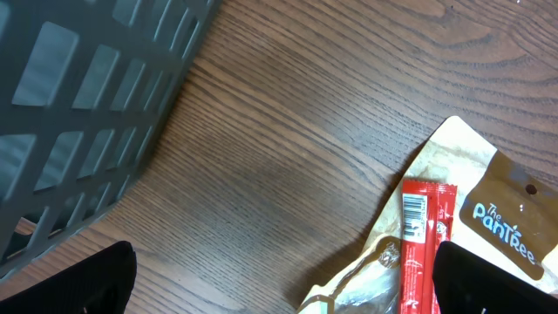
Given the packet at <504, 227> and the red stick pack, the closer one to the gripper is the red stick pack.
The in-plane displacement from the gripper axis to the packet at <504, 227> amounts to 0.158 m to the right and 0.058 m down.
